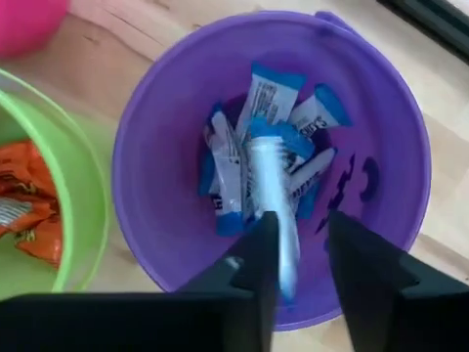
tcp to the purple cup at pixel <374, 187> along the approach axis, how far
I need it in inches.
3.3
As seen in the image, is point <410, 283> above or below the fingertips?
below
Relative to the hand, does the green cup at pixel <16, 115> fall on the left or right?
left
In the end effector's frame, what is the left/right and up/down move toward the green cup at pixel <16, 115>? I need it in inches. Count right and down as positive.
(-4.8, -1.3)
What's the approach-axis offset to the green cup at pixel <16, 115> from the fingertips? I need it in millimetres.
36
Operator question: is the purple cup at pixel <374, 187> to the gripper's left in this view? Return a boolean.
false
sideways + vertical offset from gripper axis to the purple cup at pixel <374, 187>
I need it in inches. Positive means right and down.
(1.9, 0.8)
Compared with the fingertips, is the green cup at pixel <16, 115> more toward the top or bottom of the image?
top
